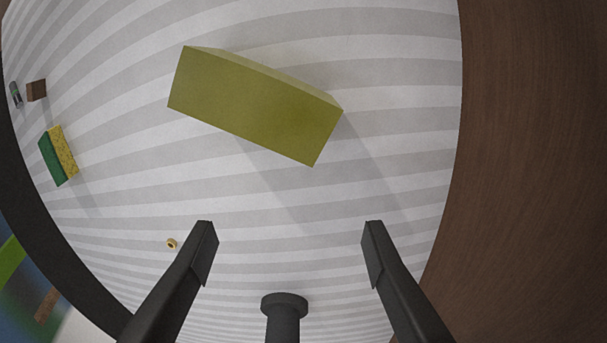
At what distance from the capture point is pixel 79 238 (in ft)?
1.058

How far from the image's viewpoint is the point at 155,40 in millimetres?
162

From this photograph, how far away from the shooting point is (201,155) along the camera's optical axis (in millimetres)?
224

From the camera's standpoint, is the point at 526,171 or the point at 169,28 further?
the point at 169,28

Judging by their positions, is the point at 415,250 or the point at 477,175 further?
the point at 415,250

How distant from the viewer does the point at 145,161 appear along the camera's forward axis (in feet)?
0.744

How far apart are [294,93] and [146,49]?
0.183 m

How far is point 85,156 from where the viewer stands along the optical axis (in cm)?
22.2

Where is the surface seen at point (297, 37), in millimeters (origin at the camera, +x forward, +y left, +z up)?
(170, 6, 118)

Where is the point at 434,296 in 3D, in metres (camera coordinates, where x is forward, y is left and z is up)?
(0.273, -0.214, -0.203)

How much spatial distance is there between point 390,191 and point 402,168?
0.100 ft

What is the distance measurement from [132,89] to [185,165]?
0.113 metres

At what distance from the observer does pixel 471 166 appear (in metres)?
0.190

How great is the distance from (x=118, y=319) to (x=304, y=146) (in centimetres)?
115.8

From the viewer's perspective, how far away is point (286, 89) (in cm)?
12.9

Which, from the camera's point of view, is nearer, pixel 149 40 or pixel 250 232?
pixel 149 40

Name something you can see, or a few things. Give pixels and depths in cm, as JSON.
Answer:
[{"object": "sponge", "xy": [62, 155], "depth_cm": 19.9}, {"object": "block", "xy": [254, 102], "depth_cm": 13.3}, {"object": "nut", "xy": [172, 244], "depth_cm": 28.2}]

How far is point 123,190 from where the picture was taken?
9.78 inches
